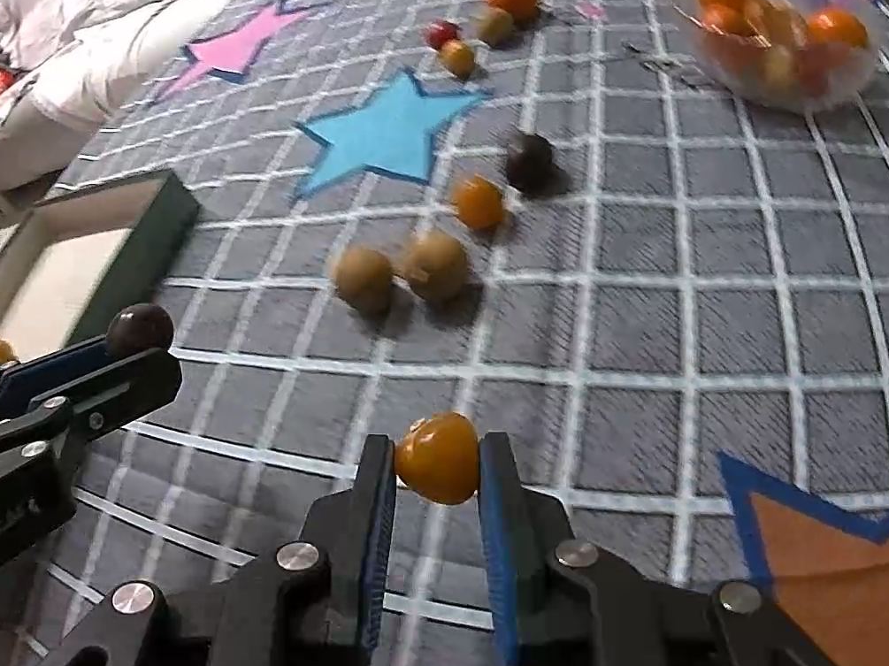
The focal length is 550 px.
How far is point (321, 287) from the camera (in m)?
0.245
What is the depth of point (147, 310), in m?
0.167
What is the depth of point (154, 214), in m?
0.288
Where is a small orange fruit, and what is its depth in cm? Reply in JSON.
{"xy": [438, 455], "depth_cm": 11.2}
